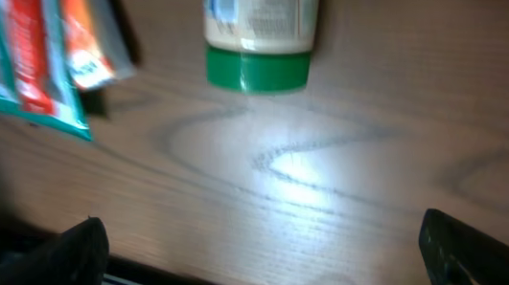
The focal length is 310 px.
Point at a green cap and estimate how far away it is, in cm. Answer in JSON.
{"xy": [243, 72], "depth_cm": 17.7}
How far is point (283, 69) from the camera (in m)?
0.177
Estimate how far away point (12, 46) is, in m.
0.251
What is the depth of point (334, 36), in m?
0.215
